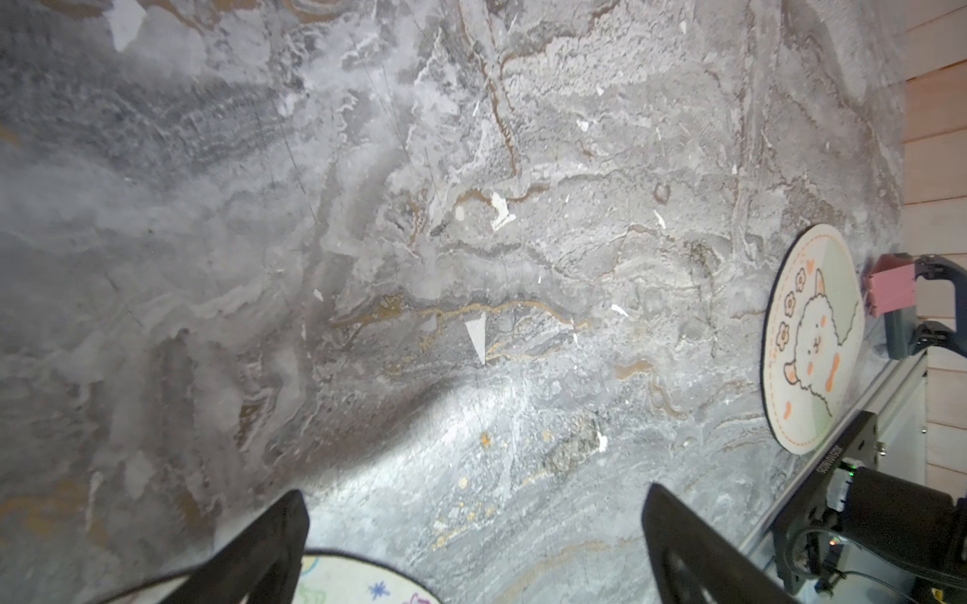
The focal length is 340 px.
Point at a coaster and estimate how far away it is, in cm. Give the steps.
Location: (814, 323)
Opposite edges: (784, 447), (838, 231)
Apparent size = √((838 - 784)² + (447 - 231)²) = 223 px
True size ≈ 17.9 cm
Depth = focal length × true size / apparent size = 340 × 17.9 / 223 = 27.3 cm
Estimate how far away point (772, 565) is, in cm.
28.4
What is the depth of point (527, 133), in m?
0.142
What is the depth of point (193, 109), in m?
0.092
